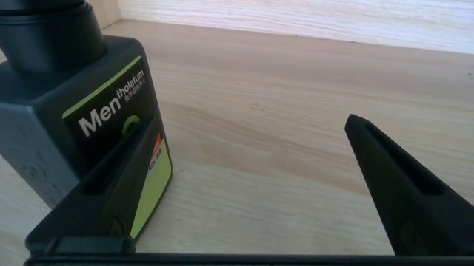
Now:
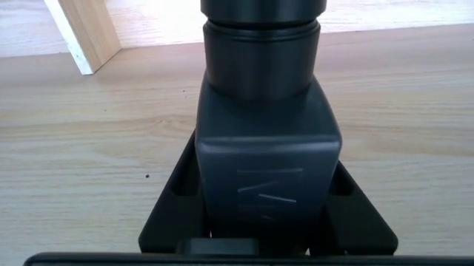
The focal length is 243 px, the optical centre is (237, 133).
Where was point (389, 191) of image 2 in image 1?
[259, 208]
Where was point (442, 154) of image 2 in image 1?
[339, 186]
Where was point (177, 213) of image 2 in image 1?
on the gripper
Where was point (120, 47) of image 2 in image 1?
[120, 17]
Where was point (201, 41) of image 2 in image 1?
[194, 24]
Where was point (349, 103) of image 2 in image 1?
[286, 115]
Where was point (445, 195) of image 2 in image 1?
[309, 227]
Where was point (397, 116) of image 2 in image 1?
[324, 138]
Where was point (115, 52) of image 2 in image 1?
[112, 20]
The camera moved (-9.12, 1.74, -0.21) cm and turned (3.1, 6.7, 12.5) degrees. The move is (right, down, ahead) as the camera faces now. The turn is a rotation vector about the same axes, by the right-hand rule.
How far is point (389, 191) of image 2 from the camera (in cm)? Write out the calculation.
Match in image 1: (259, 208)
Lens distortion: small
Without the rotation = (259, 208) rotated by (-3.1, -6.7, -12.5) degrees = (248, 218)
Parallax in x = 248 - 389 = -141 px
Pixels from centre = 248 - 237 = 11 px
Depth = (focal length · move right - pixels from centre · move ahead) / parallax = (243 · (-9.12) - 11 · (-0.21)) / (-141) = (-2216.16 - (-2.31)) / (-141) = -2213.85 / (-141) = 15.7 cm
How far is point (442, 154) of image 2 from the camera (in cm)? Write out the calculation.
Match in image 1: (339, 186)
Lens distortion: small
Without the rotation = (339, 186) rotated by (-3.1, -6.7, -12.5) degrees = (318, 178)
Parallax in x = 318 - 442 = -124 px
Pixels from centre = 318 - 237 = 81 px
Depth = (focal length · move right - pixels from centre · move ahead) / parallax = (243 · (-9.12) - 81 · (-0.21)) / (-124) = (-2216.16 - (-17.01)) / (-124) = -2199.15 / (-124) = 17.7 cm
